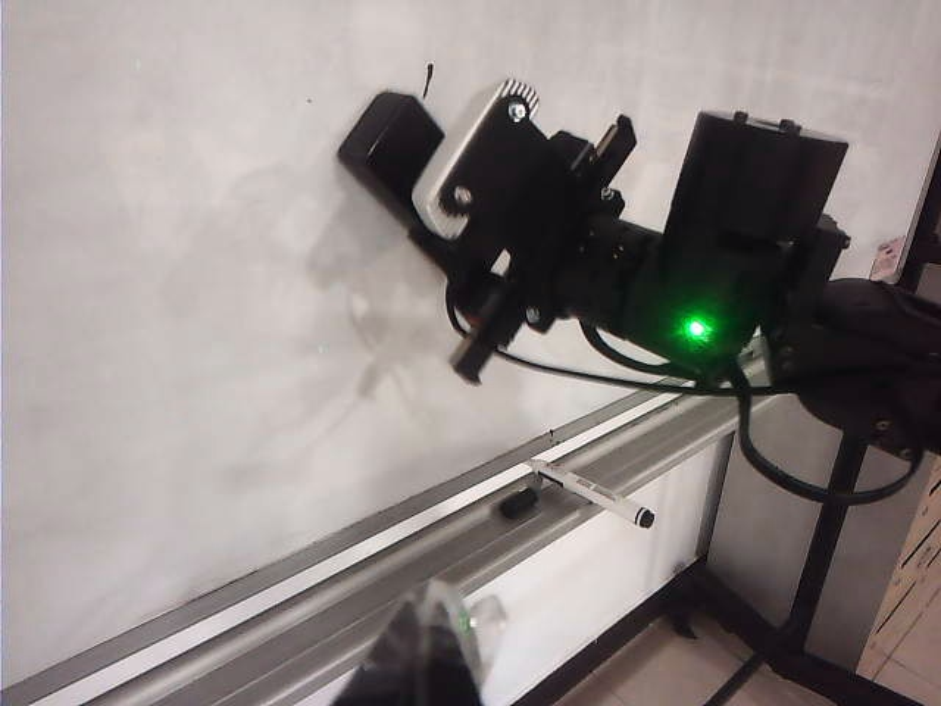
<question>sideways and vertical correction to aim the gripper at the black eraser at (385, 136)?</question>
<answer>left 1.8 inches, up 0.3 inches</answer>
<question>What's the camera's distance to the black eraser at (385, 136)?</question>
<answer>14.0 inches</answer>
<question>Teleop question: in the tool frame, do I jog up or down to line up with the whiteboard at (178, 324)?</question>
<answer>down</answer>
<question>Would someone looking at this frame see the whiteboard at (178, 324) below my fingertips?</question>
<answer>no</answer>
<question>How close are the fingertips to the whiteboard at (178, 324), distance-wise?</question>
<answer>11.6 inches</answer>
